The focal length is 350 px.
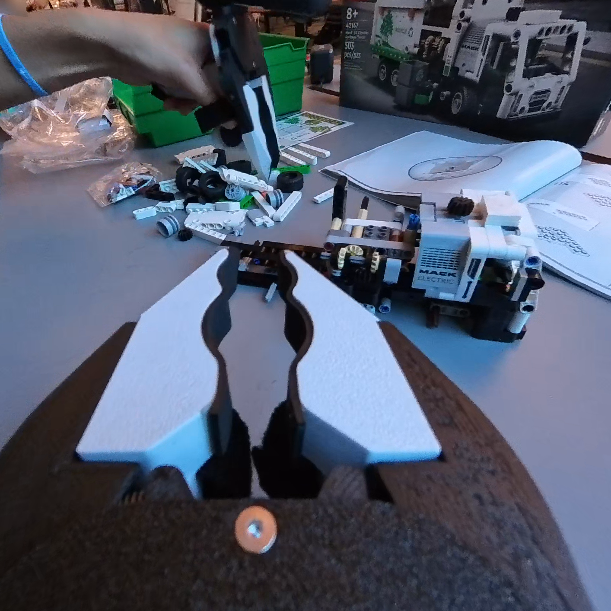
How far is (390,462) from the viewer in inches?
2.62

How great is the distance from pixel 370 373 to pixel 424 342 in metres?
0.156

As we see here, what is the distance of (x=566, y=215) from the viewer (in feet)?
1.018

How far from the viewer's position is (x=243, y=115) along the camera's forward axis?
1.073 ft

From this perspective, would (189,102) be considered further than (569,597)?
Yes

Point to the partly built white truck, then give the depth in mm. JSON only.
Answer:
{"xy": [453, 261], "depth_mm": 203}

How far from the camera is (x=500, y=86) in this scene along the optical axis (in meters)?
0.443

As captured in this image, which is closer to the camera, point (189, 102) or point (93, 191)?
point (189, 102)

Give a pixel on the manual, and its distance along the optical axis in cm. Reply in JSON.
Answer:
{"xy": [475, 166], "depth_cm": 36.4}

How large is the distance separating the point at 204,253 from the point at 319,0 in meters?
0.233

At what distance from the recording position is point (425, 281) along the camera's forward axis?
0.212 m

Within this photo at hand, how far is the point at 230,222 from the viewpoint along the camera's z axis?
0.325 meters

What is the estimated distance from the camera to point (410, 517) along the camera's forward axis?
0.180 ft

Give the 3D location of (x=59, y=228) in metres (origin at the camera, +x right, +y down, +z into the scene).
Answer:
(-0.265, -0.083, 0.338)

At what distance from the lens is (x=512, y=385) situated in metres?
0.207

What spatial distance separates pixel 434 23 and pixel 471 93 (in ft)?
0.329

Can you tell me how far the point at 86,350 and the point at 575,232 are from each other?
0.374 meters

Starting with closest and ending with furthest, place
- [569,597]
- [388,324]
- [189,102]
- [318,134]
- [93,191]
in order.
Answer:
[569,597], [388,324], [189,102], [93,191], [318,134]

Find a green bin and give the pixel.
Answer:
(278,71)

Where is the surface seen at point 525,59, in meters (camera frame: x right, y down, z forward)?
(0.242, -0.278, 0.414)
